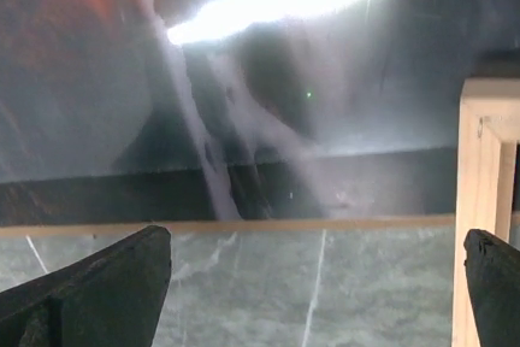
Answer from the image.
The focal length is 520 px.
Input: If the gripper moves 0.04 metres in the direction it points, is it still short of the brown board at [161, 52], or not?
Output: yes
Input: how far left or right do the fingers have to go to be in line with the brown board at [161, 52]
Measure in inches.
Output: Centering the tool tip on the brown board at [161, 52] calls for a sideways translation of 2.8 inches to the left.
